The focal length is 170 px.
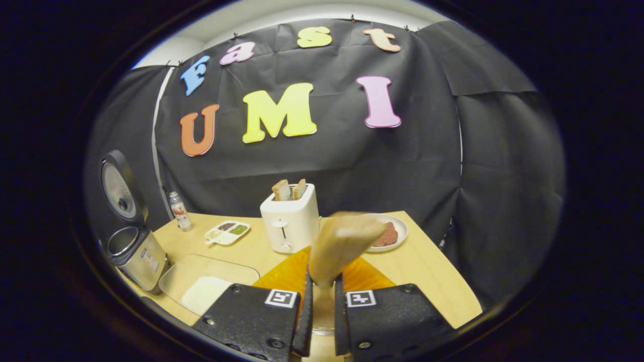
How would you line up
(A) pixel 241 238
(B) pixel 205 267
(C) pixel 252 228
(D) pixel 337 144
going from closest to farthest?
(B) pixel 205 267, (A) pixel 241 238, (C) pixel 252 228, (D) pixel 337 144

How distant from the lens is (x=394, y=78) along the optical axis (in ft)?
1.843

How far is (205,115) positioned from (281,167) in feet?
1.901

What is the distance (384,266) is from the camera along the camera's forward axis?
0.341 m

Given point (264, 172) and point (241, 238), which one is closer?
point (241, 238)

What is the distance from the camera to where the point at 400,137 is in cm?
64.2

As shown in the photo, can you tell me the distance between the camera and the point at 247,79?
602mm

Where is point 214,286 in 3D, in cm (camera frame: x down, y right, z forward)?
(26.5, -25.0, 22.9)

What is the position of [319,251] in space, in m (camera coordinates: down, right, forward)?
(0.042, -0.002, 0.084)

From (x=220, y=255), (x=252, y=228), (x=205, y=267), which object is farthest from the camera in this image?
(x=252, y=228)

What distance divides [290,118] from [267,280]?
2.366ft

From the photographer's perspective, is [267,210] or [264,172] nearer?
[267,210]

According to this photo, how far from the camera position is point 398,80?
56.2cm

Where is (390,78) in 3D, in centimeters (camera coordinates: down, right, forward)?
(-57.8, 31.9, 56.7)

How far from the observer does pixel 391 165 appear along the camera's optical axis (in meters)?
0.678

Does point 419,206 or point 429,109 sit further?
point 419,206

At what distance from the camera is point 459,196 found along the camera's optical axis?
670 millimetres

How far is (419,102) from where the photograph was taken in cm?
58.7

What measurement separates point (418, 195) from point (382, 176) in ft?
0.779

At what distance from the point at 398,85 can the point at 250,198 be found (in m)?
0.959

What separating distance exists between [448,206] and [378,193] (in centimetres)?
48.2

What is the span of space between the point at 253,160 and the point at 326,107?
0.431 metres

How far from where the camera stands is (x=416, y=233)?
0.455m
